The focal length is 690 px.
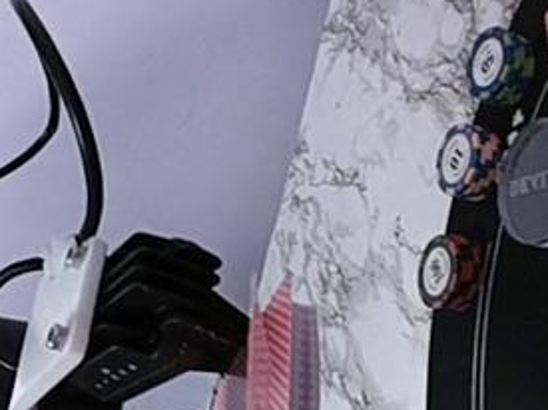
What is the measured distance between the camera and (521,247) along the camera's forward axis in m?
0.320

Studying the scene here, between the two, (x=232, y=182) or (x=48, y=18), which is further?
(x=232, y=182)

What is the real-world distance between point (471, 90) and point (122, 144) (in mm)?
432

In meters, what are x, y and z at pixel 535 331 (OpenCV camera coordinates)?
(0.121, 0.056, 0.298)

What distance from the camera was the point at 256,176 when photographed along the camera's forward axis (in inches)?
29.38

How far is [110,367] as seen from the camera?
16.8 cm

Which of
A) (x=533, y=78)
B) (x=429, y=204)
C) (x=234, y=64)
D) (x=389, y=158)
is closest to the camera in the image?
(x=533, y=78)

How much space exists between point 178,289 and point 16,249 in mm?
598

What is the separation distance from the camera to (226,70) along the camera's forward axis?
0.699 meters

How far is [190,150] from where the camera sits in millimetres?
720

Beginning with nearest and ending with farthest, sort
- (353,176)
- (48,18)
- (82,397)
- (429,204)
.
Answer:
1. (82,397)
2. (429,204)
3. (353,176)
4. (48,18)

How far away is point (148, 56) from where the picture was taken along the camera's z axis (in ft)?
2.218

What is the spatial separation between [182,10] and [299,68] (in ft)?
0.447

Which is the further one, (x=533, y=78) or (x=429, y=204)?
(x=429, y=204)

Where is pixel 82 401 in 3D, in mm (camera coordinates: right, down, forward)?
(-63, 64, 214)

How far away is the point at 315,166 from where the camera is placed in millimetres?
616

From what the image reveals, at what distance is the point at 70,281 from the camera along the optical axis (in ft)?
0.591

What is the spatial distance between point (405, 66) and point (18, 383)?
0.368 m

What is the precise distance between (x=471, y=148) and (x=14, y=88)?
1.581 ft

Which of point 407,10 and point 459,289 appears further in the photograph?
point 407,10

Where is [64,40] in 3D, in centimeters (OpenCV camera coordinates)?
(-20.5, -16.7, 65.1)

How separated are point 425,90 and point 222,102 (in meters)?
0.307

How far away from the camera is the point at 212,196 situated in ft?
2.437
